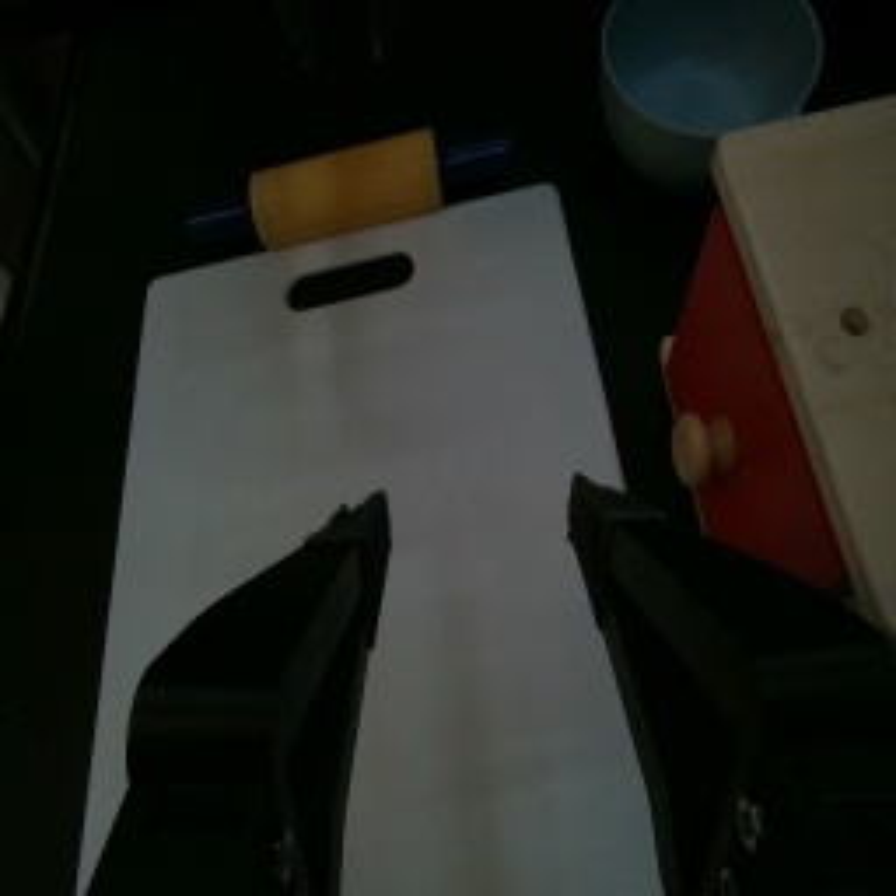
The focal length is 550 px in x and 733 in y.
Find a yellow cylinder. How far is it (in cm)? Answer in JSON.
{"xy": [393, 180], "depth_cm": 31.7}
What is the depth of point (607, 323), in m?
0.30
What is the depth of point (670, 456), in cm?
27.1
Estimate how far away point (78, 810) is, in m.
0.25
